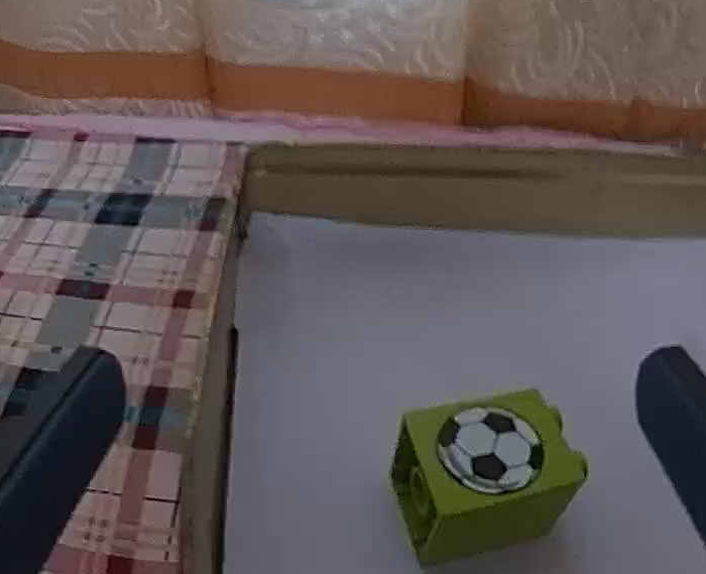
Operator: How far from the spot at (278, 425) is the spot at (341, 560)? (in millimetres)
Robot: 47
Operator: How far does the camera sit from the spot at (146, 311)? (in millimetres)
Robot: 222
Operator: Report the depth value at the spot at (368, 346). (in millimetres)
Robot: 208
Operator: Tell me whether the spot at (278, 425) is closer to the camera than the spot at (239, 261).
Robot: Yep.
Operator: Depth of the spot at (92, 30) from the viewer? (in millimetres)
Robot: 292
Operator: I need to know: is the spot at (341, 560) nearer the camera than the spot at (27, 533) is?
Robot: Nope.
